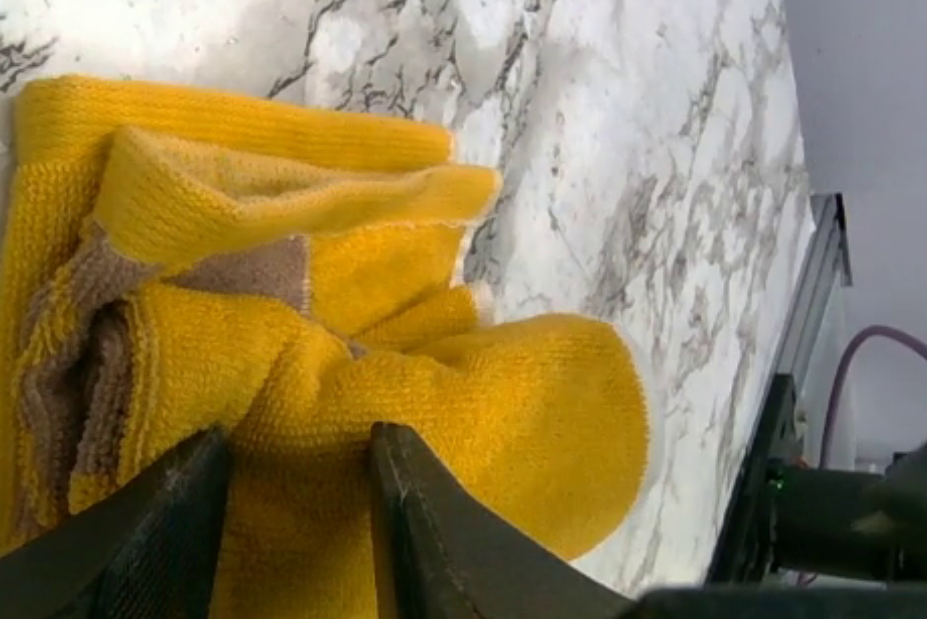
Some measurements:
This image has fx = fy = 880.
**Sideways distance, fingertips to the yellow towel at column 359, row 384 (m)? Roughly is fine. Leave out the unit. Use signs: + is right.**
0.01

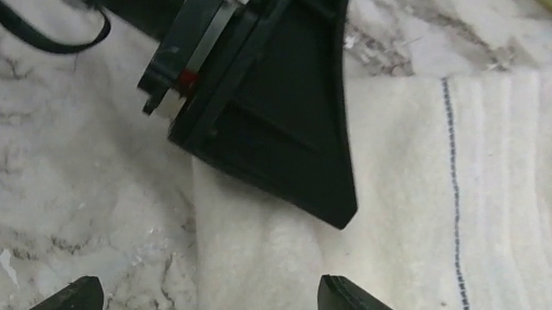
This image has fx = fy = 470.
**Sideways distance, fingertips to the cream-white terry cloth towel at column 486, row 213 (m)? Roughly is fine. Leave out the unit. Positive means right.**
0.13

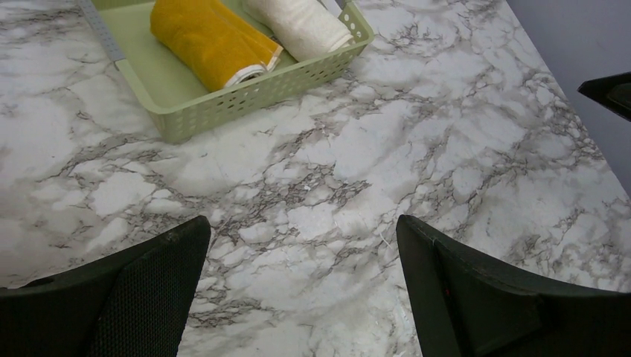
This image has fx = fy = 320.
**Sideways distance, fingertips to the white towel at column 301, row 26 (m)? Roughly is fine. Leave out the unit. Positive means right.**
-0.01

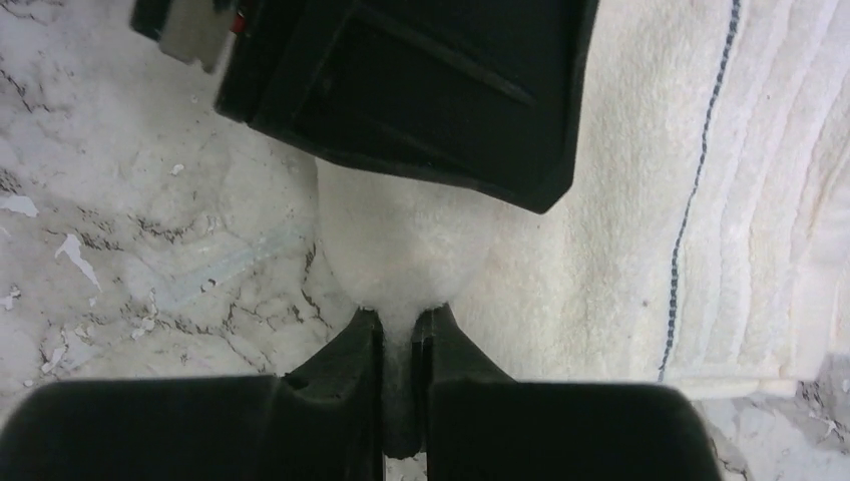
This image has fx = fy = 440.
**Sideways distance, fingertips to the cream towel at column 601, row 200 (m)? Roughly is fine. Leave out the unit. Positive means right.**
0.07

